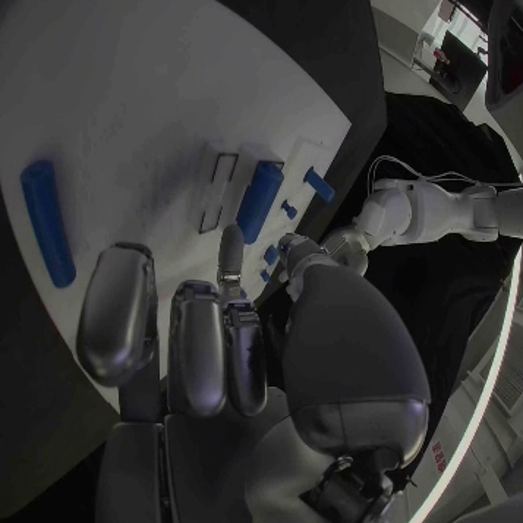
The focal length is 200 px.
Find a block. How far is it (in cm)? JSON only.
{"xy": [258, 201], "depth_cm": 15.4}
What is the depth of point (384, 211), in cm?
31.2
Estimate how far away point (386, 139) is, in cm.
97.5
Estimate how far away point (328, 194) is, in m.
0.238
